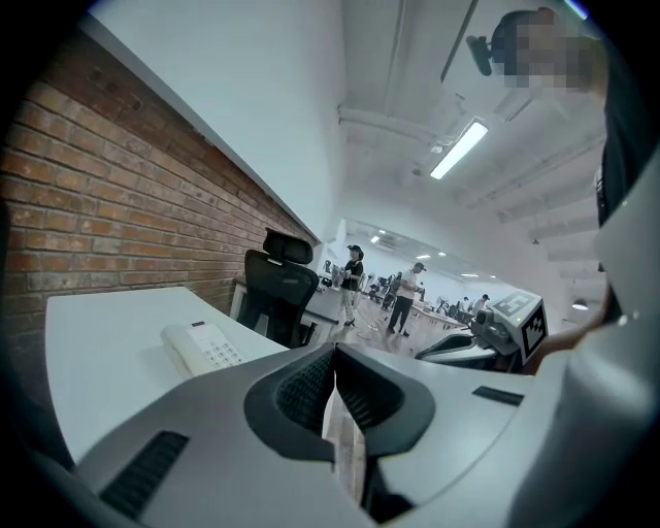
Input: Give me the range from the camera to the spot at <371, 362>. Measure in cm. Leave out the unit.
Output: 8.0
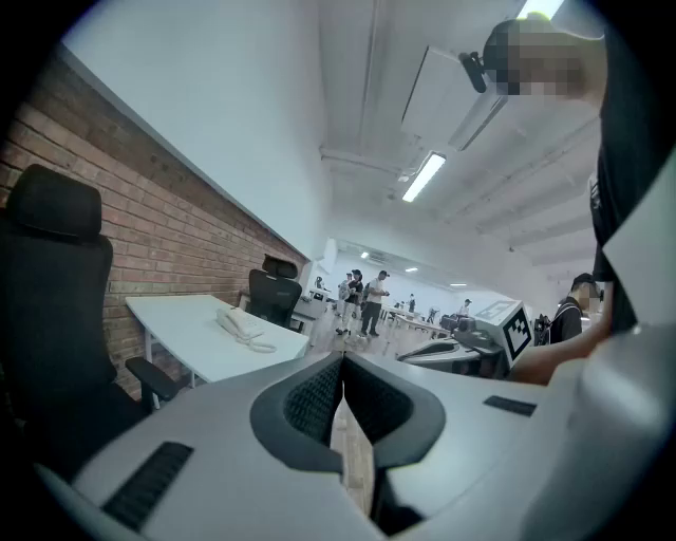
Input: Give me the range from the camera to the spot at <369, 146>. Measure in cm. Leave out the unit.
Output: 200.5
